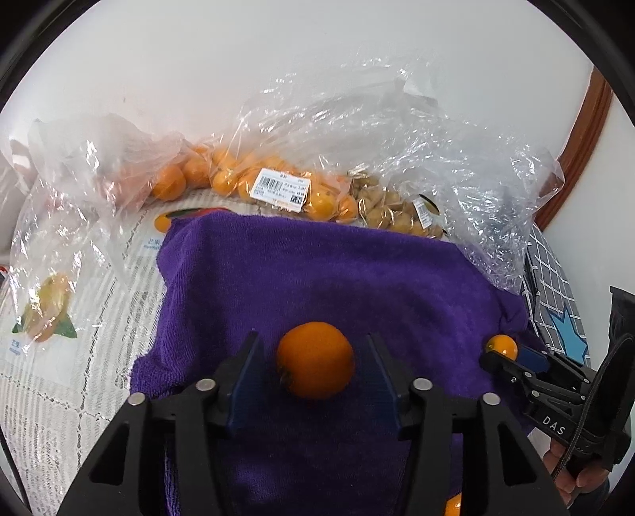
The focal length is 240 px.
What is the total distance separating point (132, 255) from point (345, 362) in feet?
0.614

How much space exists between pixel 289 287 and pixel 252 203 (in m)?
0.119

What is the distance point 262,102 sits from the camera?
0.767ft

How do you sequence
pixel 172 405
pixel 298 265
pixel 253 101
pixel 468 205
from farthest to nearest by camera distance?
1. pixel 468 205
2. pixel 253 101
3. pixel 298 265
4. pixel 172 405

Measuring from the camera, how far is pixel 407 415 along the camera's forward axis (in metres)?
0.066

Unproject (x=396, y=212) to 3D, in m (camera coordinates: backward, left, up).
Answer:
(-0.263, -0.094, 0.072)

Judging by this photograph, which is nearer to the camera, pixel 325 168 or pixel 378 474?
pixel 378 474

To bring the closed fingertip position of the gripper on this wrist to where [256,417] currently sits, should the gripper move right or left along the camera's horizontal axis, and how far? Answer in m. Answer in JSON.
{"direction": "left", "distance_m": 0.032}

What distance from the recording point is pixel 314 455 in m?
0.108

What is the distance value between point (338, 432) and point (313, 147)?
28.0 cm

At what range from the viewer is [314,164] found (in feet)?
0.843

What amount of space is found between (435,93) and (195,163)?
347 mm

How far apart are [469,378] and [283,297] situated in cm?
17.0

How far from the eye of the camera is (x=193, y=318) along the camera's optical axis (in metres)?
0.120

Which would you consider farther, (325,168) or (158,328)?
(325,168)

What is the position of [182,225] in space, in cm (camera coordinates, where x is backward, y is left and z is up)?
(-19.0, 11.6, 4.4)

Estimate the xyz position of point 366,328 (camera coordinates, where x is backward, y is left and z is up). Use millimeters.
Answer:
(-176, -38, -39)

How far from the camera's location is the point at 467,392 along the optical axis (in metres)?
0.153

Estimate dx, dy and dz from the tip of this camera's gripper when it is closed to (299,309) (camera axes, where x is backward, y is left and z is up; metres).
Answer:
(-0.041, 0.010, 0.011)

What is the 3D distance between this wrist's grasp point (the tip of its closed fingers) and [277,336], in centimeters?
3.3

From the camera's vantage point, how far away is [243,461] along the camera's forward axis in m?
0.096

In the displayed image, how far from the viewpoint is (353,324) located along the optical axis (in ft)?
0.576

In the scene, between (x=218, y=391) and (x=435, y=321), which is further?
(x=435, y=321)

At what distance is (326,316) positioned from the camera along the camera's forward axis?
174 millimetres

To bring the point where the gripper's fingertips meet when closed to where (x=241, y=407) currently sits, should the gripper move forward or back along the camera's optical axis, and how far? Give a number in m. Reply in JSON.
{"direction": "back", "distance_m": 0.057}

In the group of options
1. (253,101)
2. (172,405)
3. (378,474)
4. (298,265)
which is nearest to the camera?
(172,405)

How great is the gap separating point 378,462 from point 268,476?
0.209ft
